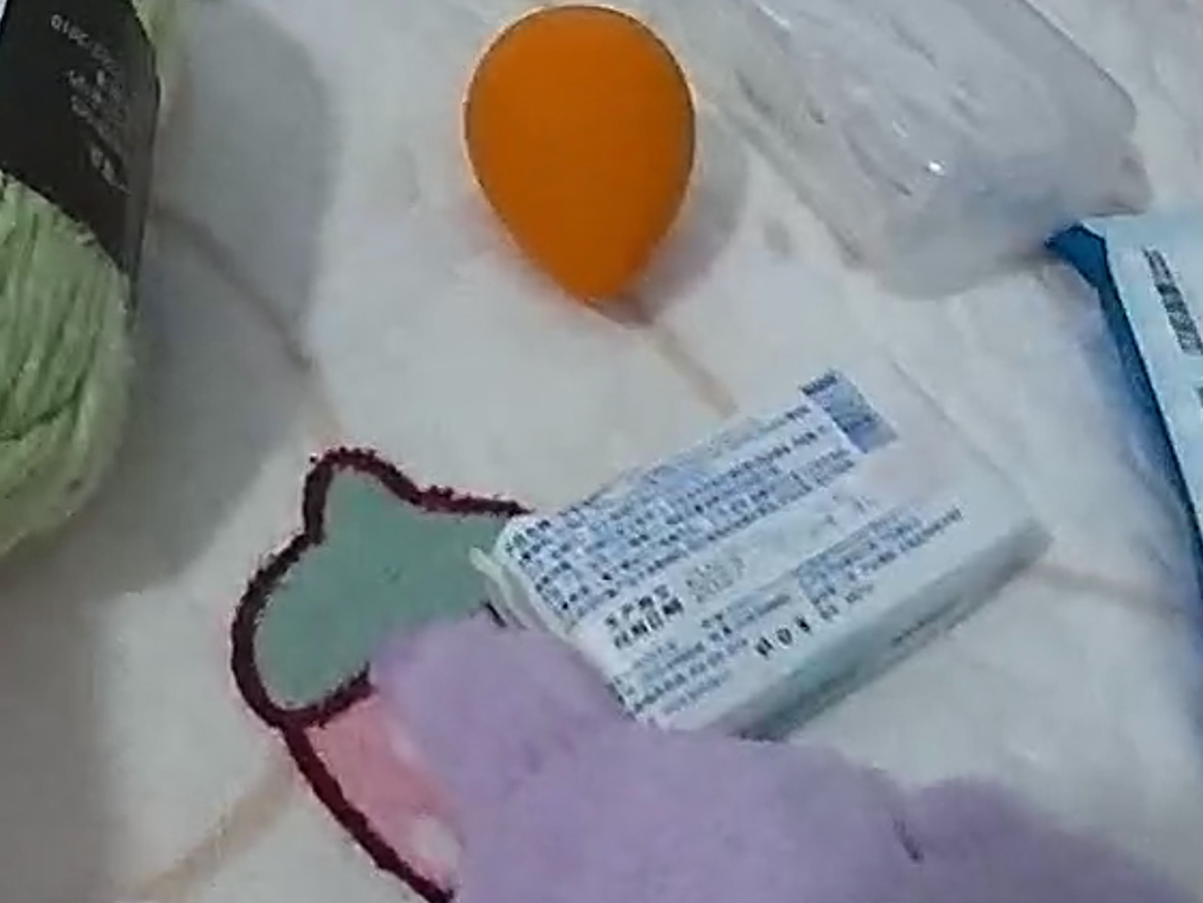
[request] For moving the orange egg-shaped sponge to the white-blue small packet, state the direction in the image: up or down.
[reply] Down.
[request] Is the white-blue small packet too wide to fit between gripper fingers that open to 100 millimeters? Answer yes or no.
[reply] No.
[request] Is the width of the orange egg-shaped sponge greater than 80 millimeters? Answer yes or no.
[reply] No.
